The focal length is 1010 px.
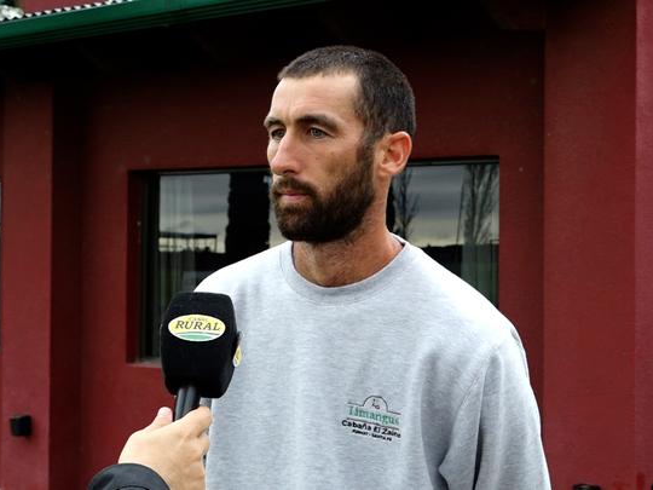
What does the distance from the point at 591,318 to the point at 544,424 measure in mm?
690

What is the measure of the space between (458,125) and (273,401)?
14.3ft

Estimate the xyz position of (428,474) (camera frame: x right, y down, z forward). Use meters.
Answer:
(0.21, 0.47, 2.08)

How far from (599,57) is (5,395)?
5338 mm

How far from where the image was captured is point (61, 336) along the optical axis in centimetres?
789

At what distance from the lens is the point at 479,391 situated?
6.73 feet

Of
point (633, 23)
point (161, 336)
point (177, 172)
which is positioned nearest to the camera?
point (161, 336)

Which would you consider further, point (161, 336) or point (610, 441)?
point (610, 441)

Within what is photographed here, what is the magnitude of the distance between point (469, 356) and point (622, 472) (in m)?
3.65

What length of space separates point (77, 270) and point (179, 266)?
0.86 meters

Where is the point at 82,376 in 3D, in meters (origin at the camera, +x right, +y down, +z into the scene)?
(-1.96, 1.06, 8.05)

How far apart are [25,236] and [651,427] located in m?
4.97

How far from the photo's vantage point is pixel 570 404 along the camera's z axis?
5.55 m

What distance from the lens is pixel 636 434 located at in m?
5.34

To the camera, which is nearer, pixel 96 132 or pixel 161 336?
pixel 161 336

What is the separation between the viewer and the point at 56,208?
7.85 meters

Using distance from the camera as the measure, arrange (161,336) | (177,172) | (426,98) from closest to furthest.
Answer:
(161,336) < (426,98) < (177,172)

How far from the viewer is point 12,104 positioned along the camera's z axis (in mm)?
8029

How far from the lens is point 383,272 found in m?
2.24

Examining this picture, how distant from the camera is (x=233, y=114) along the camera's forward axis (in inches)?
287

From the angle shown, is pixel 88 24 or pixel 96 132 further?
pixel 96 132

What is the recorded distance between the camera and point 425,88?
6499 mm

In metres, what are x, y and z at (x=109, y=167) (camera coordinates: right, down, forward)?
(-1.71, -0.61, 7.89)
